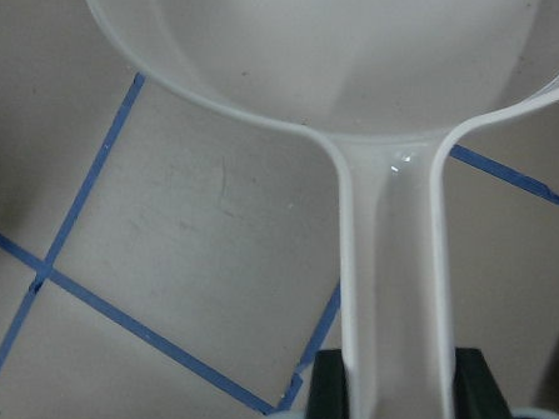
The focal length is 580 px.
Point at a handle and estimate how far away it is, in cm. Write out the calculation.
Location: (394, 283)
Endpoints: (343, 311), (448, 306)
Apparent span = √((448 - 343)² + (311 - 306)²) = 105 px
Actual span ≈ 2.7 cm
Depth = focal length · actual span / apparent span = 580 · 2.7 / 105 = 14.9 cm
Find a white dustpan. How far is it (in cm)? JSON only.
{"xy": [380, 16], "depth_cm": 24.7}
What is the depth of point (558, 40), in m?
0.232
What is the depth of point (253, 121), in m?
0.180
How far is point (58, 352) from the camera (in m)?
0.488
